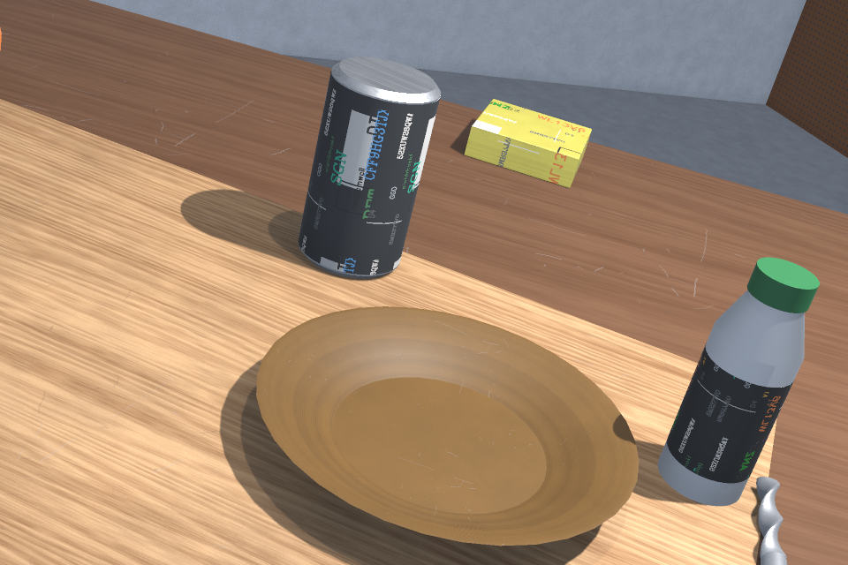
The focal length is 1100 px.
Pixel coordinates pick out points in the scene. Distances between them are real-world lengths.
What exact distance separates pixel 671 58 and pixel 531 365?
4.219 metres

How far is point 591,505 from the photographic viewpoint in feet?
1.655

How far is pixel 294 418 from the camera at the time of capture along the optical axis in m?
0.516

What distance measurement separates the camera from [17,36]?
3.009 ft

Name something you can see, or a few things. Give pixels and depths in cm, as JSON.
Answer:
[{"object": "bottle", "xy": [739, 385], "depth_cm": 52.5}]

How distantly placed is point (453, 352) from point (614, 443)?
10.5 cm

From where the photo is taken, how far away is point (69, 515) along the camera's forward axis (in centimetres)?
45.0

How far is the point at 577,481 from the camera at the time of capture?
531mm

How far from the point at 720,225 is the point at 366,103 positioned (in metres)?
0.396

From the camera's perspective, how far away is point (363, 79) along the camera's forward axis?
0.631 m

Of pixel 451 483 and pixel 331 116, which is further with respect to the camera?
pixel 331 116

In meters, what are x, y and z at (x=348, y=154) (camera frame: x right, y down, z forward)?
(-0.044, -0.074, 0.640)

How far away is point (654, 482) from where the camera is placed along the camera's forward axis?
563 millimetres

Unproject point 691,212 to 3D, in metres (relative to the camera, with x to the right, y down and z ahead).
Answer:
(0.221, -0.058, 0.915)

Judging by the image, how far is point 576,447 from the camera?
1.824 ft

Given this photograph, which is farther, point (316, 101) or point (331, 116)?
point (316, 101)

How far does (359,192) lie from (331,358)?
0.395 ft

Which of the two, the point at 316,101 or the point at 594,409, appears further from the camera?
the point at 316,101
